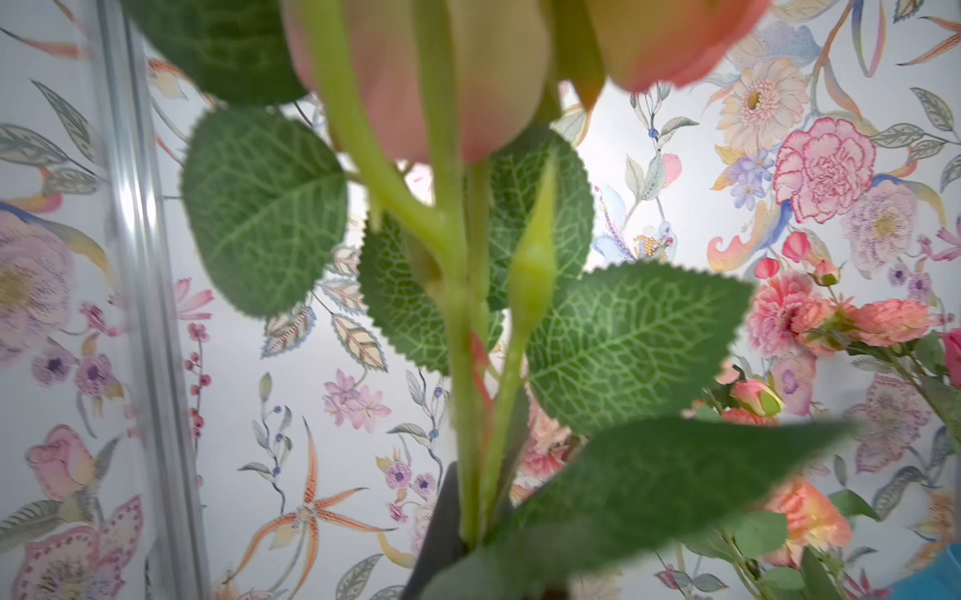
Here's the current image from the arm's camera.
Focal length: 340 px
The physical width of the bloom at pixel <826, 157> comes out to 14 centimeters.
